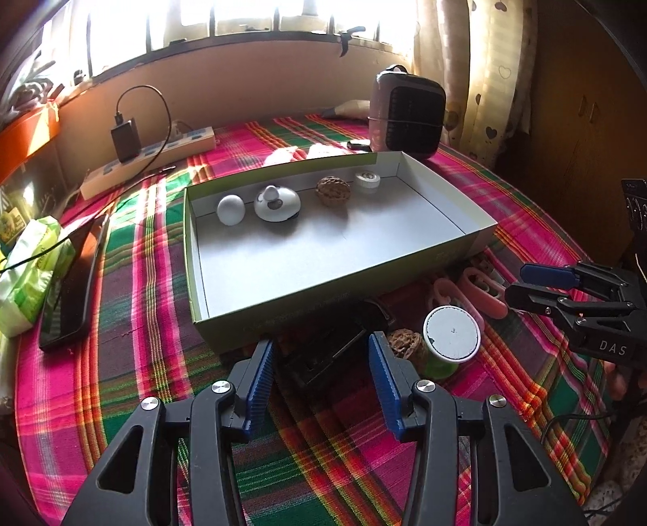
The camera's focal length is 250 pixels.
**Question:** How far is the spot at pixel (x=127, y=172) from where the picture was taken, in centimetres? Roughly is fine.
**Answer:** 28 centimetres

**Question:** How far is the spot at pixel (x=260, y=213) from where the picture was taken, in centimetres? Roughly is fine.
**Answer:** 20 centimetres

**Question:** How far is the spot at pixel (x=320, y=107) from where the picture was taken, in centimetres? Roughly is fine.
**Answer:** 52 centimetres

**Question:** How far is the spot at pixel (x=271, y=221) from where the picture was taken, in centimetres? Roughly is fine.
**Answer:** 20 centimetres

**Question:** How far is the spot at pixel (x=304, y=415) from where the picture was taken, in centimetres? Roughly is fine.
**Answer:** 11 centimetres

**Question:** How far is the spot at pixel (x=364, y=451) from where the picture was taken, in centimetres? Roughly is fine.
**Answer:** 10 centimetres

